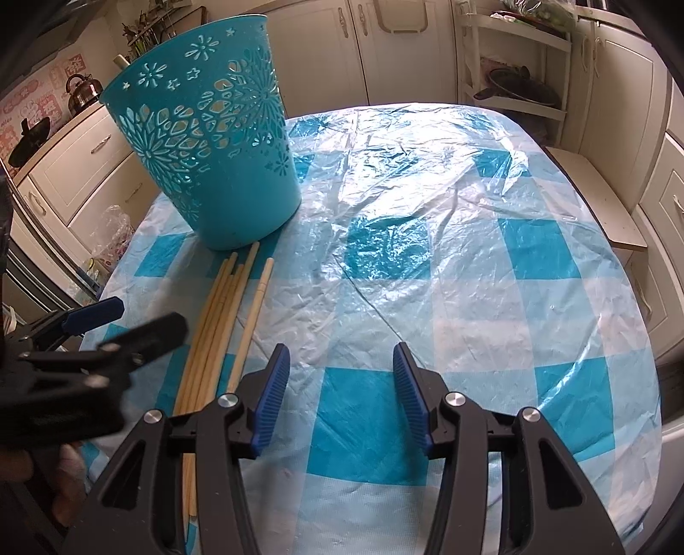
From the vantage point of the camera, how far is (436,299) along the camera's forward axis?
141mm

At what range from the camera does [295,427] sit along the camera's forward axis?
113mm

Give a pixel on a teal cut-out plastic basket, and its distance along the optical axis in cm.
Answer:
(205, 140), 12.0 cm

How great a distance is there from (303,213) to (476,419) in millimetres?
185

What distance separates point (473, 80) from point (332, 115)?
69.6 cm

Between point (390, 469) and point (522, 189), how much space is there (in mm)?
227

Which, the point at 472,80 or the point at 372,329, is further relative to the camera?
the point at 472,80

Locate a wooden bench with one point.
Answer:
(598,205)

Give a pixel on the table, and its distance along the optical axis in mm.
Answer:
(470, 256), 153 mm

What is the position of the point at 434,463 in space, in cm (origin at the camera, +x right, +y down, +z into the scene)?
(4.0, 7.8, 9.2)

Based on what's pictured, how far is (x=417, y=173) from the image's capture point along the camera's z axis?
0.688 ft

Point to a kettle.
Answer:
[81, 92]

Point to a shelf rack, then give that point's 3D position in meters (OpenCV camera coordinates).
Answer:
(520,106), at (0.569, -0.582, 0.556)

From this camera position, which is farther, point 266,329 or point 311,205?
point 311,205

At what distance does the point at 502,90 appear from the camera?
55.6 centimetres

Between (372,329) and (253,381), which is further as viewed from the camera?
(372,329)

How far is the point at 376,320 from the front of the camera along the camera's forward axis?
141 mm

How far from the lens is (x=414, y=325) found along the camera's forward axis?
0.442ft

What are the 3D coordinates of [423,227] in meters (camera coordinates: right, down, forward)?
(0.055, -0.041, 0.173)

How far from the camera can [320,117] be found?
329 millimetres

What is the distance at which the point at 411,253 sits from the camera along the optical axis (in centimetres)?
16.3

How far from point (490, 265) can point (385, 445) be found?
120 mm
